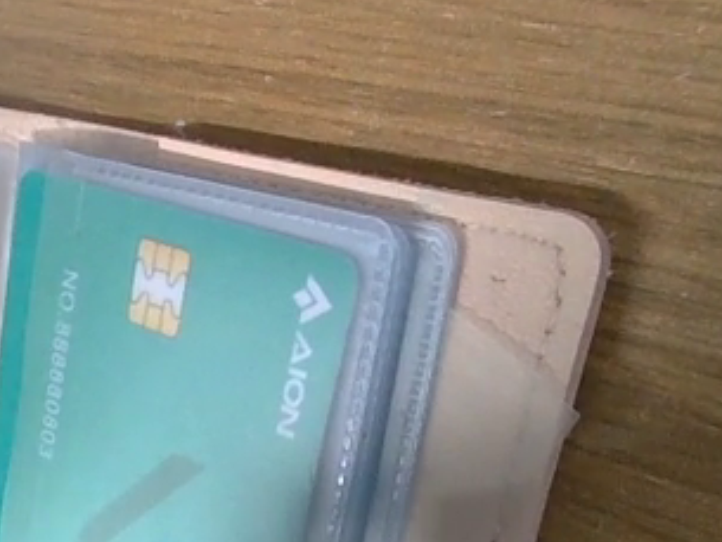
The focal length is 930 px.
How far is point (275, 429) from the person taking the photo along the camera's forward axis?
4.14 inches

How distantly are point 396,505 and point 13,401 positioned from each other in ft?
0.19

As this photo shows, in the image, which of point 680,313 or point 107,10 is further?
point 107,10

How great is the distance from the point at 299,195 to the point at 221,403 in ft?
0.09

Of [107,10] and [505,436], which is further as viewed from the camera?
[107,10]

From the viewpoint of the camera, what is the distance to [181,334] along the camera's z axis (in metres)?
0.11

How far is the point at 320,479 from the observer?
0.337 ft

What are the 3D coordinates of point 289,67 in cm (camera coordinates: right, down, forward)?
(-0.9, -2.5, 11.7)

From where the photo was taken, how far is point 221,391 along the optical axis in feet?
0.35

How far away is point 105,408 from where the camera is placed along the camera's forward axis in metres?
0.12

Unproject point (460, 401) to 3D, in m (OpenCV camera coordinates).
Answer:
(0.011, 0.014, 0.103)

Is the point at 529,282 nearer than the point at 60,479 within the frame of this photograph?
Yes

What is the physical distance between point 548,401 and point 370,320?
0.067 ft

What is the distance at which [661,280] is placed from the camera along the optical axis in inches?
3.84

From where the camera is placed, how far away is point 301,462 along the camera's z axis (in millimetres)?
104

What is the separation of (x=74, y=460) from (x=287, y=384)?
0.04 meters

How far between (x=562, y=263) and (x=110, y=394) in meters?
0.06

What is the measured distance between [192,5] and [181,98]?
12 mm

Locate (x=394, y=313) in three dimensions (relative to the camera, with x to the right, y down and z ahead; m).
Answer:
(0.003, 0.005, 0.100)

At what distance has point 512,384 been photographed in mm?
101

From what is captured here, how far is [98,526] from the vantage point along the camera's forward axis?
0.388ft
